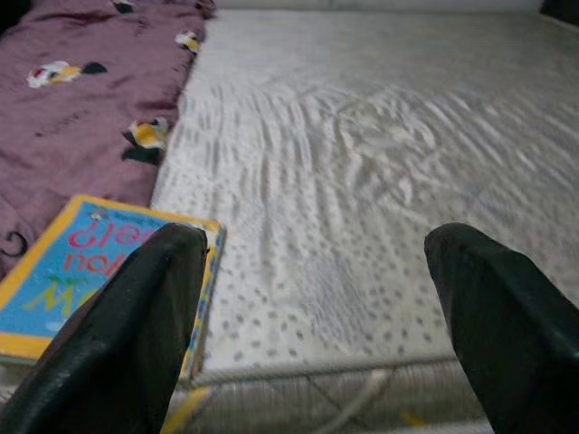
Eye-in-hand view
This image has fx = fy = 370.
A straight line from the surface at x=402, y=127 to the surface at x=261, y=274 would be 40 cm long.
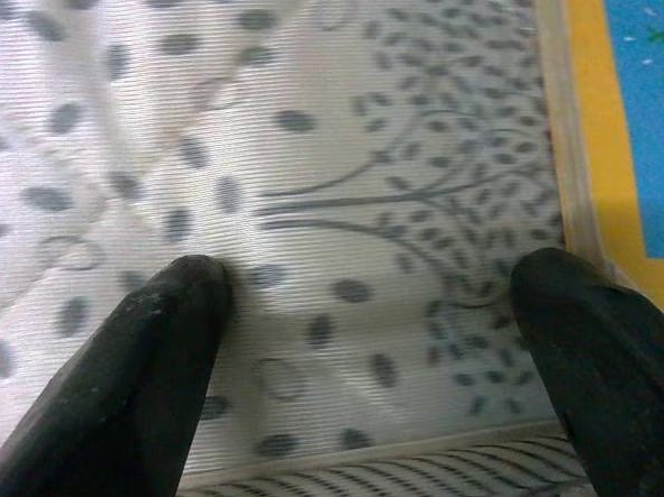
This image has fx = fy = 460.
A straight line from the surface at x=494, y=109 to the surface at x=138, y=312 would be 9 cm long.
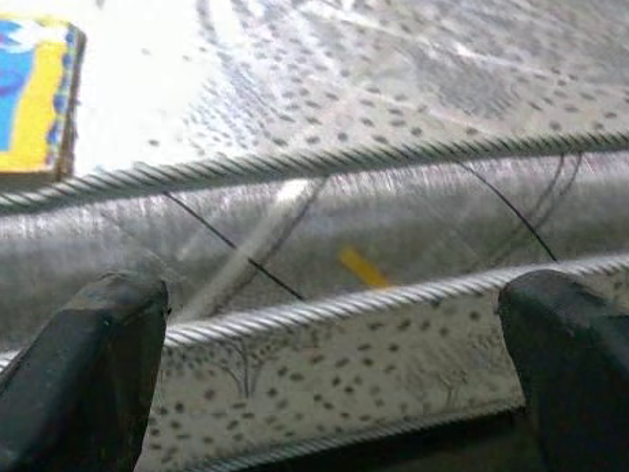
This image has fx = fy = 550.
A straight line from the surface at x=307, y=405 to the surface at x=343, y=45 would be 24 cm long.
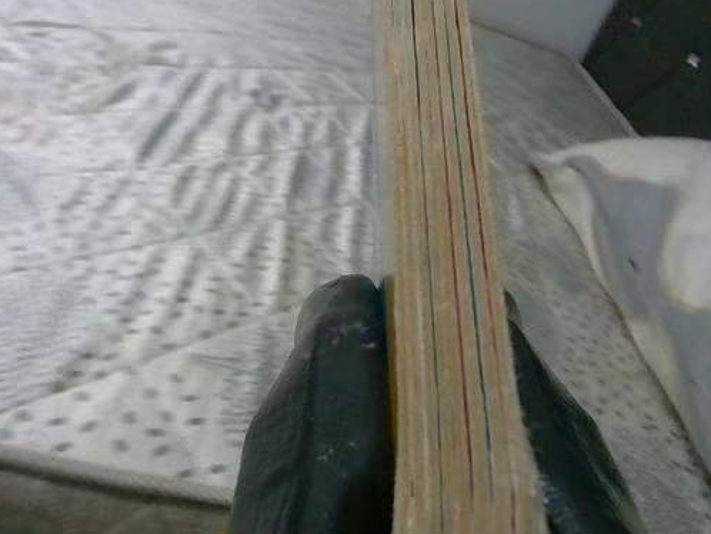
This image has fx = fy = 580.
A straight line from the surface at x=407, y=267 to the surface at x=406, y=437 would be 2 cm long.
